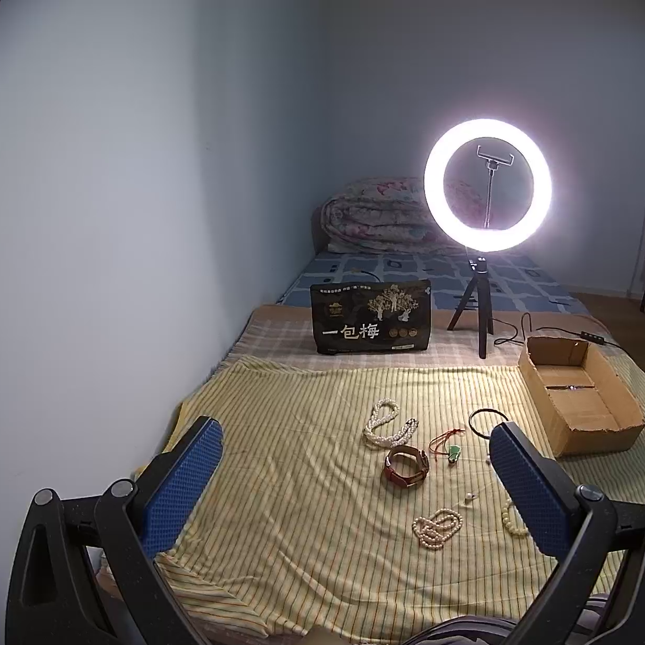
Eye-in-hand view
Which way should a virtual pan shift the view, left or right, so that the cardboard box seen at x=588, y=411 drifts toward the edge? left
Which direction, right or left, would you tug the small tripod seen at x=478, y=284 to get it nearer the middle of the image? left
